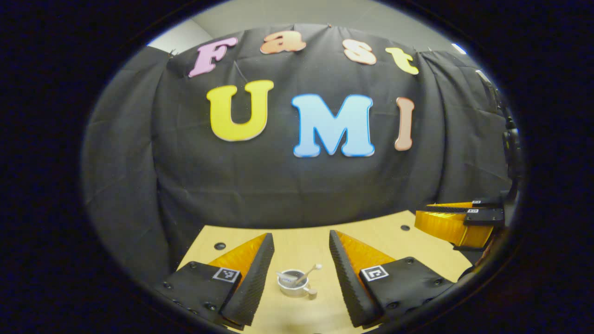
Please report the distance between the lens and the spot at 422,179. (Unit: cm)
Roughly 56.6 centimetres.
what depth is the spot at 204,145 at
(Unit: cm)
Estimated at 52.5 centimetres.
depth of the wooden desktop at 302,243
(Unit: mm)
About 526 millimetres.
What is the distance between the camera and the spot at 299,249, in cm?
About 49.0 centimetres.
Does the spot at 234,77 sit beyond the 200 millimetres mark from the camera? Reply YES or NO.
YES
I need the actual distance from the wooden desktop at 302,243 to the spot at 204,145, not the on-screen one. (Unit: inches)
Best guess: 23.8 inches.
